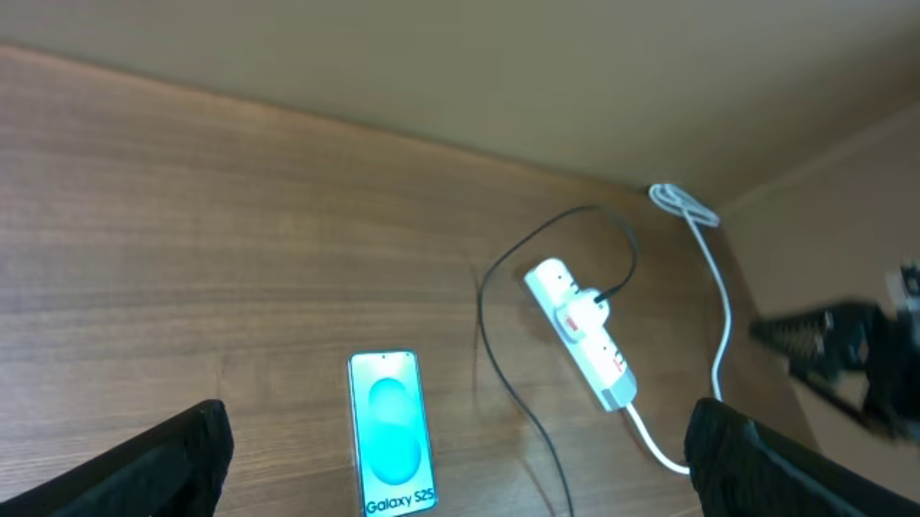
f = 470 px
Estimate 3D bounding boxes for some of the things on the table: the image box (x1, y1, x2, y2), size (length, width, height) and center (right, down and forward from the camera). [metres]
- white power strip: [525, 258, 637, 412]; [0.204, 0.054, 0.028]; [0.154, 0.099, 0.603] m

